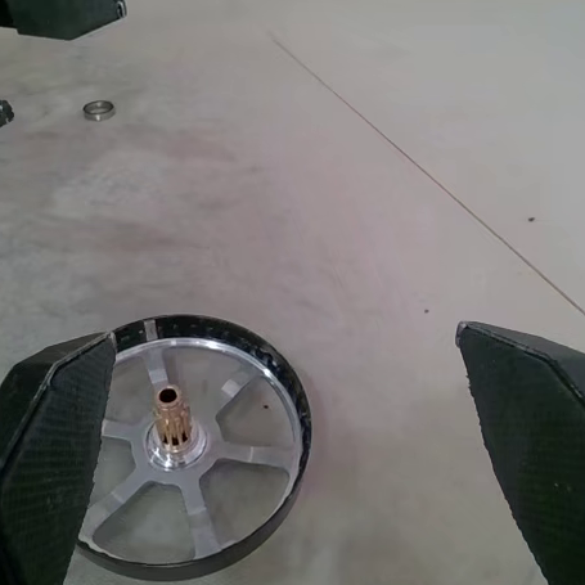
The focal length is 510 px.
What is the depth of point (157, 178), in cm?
27.7
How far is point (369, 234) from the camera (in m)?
0.241
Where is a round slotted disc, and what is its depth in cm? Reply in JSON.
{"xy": [176, 513], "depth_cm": 15.3}
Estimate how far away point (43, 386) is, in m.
0.070
